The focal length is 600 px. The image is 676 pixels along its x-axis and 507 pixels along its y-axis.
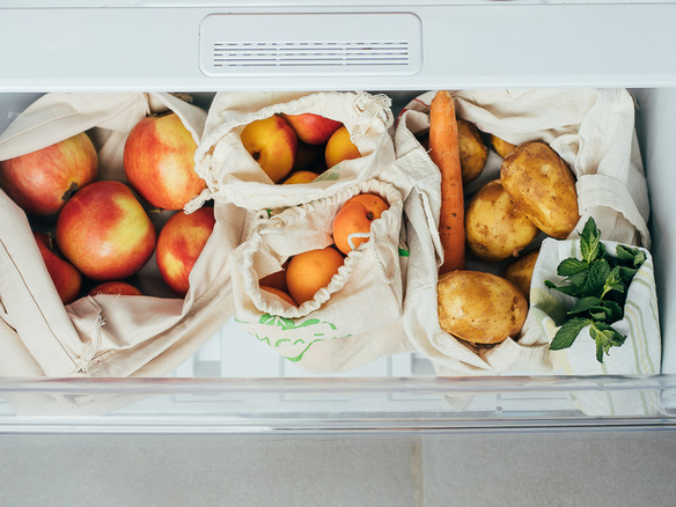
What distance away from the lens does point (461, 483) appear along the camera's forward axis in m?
1.03

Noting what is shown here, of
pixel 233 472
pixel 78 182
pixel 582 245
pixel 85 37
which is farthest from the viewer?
pixel 233 472

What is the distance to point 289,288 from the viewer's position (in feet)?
2.41

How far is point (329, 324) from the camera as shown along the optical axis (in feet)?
2.24

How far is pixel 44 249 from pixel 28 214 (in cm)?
9

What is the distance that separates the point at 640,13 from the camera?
21.5 inches

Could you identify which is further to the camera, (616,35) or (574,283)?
(574,283)

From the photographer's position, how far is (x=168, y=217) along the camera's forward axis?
0.83 m

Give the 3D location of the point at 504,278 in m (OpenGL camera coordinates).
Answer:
(0.21, -0.03, -0.75)

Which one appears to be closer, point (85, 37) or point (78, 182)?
point (85, 37)

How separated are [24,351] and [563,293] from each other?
628 mm

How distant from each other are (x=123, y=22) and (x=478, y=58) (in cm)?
32

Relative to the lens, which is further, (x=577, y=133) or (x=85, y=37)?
(x=577, y=133)

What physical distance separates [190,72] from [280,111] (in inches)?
7.1

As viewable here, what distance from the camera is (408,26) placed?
55 cm

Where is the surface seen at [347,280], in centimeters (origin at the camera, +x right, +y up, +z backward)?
(1, -3, -70)

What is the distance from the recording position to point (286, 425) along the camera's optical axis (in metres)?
0.62

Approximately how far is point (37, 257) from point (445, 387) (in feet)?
1.57

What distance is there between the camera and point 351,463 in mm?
1021

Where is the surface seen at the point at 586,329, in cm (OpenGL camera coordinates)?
(27, -8, -66)

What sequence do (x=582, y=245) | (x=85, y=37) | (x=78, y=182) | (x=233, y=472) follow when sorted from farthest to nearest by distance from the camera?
(x=233, y=472) → (x=78, y=182) → (x=582, y=245) → (x=85, y=37)

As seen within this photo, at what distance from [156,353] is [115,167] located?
27 centimetres

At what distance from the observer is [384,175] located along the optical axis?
2.42 feet
